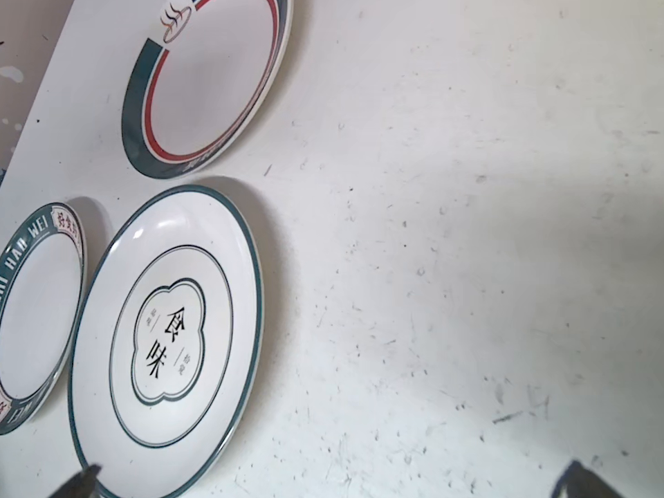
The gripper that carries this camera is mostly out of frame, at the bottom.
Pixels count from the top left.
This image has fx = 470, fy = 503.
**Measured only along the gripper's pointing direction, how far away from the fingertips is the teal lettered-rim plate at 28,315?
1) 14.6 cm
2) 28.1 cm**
2)

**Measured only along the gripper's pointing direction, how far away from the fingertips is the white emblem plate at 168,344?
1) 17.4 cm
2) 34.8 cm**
1)

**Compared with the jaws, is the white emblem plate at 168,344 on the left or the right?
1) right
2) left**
2)

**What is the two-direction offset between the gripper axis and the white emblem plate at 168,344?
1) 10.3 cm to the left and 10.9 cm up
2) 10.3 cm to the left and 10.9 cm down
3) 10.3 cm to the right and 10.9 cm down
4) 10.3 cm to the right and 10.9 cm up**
2)

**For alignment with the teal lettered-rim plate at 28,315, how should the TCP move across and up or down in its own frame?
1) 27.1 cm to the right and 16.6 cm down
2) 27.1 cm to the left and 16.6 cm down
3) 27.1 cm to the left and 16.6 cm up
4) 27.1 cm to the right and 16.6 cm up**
2)

